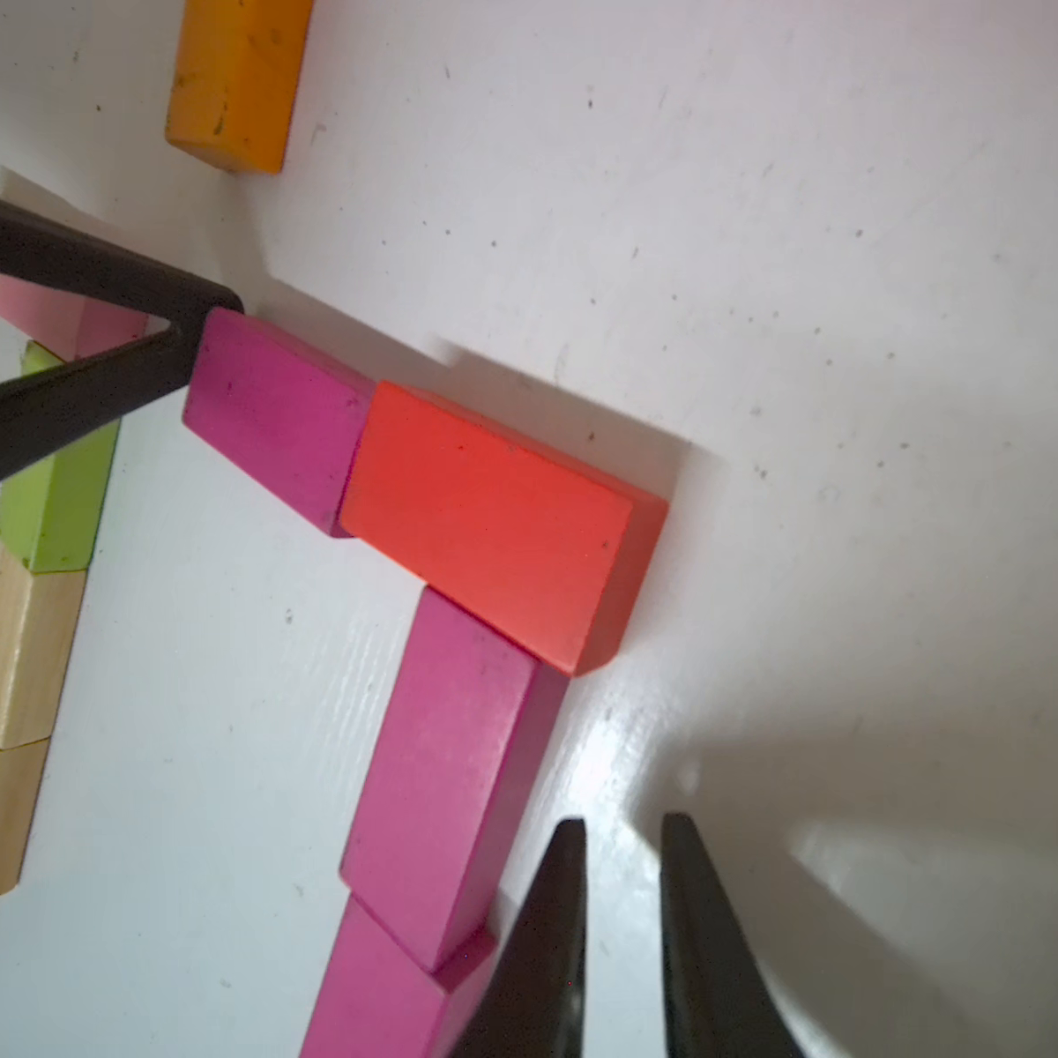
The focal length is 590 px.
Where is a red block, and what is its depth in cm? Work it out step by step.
Location: (527, 534)
Opposite edges: (459, 603), (533, 441)
Size in pixels = √((533 - 459)² + (603 - 441)²) = 178 px
True size ≈ 2.9 cm
Distance = focal length · true size / size in pixels = 590 · 2.9 / 178 = 9.6 cm
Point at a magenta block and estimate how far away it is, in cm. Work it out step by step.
Location: (474, 699)
Opposite edges: (396, 939), (496, 632)
Size in pixels = √((496 - 396)² + (939 - 632)²) = 323 px
True size ≈ 6.0 cm
Distance = focal length · true size / size in pixels = 590 · 6.0 / 323 = 11.0 cm
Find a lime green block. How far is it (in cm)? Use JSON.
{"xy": [51, 497], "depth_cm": 17.2}
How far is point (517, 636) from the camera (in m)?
0.096
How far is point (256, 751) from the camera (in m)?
0.150
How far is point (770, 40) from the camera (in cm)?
9.4
